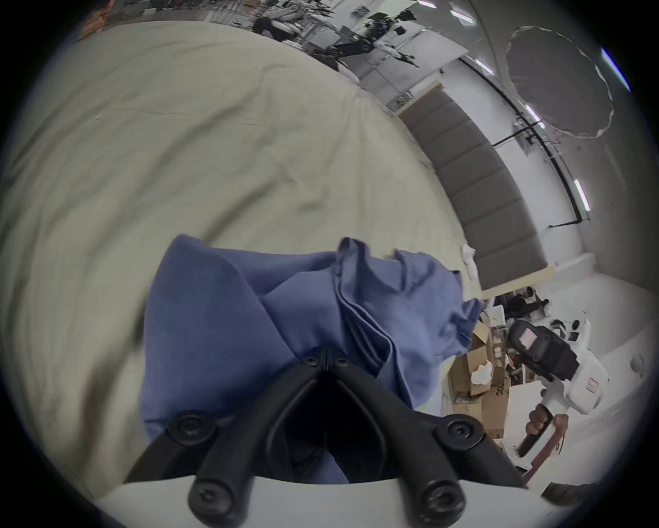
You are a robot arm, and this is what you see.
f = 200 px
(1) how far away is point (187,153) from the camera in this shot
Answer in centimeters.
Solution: About 10.8 cm.
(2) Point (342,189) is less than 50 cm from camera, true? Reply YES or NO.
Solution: YES.
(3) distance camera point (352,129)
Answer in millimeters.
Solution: About 323 mm.
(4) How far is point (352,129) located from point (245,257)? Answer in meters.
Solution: About 0.346 m.
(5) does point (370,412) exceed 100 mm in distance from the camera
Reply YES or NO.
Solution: NO.
